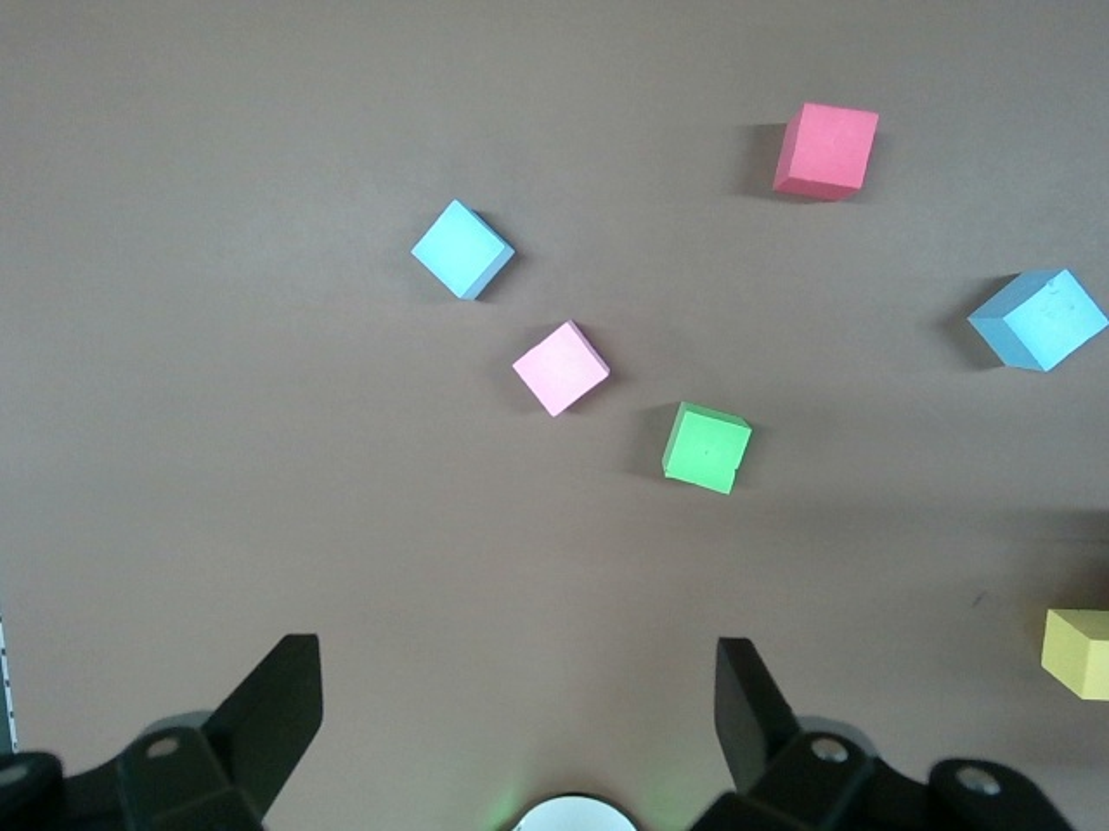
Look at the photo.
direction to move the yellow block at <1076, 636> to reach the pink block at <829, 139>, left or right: left
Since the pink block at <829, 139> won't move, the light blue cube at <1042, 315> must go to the left in the image to meet it.
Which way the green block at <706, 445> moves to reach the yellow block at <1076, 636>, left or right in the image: right.
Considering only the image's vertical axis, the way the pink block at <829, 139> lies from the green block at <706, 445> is up.
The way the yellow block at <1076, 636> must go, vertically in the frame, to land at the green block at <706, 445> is up.
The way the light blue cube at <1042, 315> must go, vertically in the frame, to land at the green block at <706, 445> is down.
